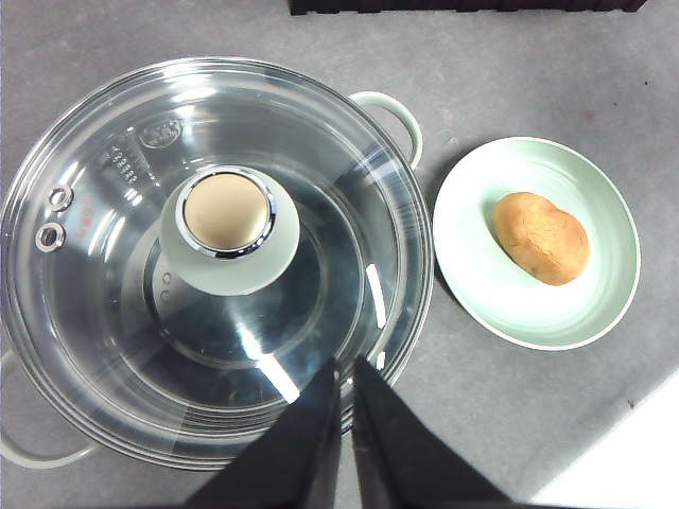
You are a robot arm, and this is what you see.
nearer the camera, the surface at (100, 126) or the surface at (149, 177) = the surface at (100, 126)
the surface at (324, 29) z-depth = 49.7 centimetres
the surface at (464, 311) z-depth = 44.4 centimetres
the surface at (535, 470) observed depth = 41.5 centimetres
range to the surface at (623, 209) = 48.5 centimetres
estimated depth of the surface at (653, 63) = 55.6 centimetres
